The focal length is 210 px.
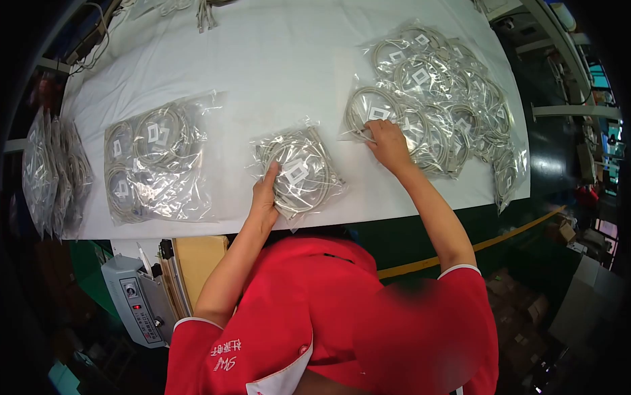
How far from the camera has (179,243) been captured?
0.48m

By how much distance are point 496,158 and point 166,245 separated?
3.362 feet

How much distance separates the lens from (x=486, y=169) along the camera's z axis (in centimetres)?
51.4

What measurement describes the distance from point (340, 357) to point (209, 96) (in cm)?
49.9

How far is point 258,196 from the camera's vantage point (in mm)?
377

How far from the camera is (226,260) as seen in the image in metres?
0.32

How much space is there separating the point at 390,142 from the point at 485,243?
4.401ft

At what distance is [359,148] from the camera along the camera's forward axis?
45.2 centimetres

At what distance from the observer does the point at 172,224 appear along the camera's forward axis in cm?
42.1

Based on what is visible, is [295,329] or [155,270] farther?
[155,270]

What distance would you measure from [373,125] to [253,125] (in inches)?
10.10

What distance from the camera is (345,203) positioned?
0.48m

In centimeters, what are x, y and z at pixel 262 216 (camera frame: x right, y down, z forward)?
(-9.5, 3.3, 36.6)

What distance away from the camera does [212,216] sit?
38.3 cm

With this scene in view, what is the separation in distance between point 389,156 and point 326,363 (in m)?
0.35

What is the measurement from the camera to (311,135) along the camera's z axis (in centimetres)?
40.6

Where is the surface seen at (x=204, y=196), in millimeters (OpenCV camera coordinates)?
(-225, -5, 380)

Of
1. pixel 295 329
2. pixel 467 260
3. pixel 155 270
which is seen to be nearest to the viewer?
pixel 295 329

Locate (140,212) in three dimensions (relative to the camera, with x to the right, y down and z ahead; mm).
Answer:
(-431, 32, 375)

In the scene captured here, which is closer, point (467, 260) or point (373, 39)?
point (467, 260)

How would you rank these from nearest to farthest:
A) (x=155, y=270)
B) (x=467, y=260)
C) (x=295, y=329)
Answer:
(x=295, y=329), (x=467, y=260), (x=155, y=270)

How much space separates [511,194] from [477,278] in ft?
2.02
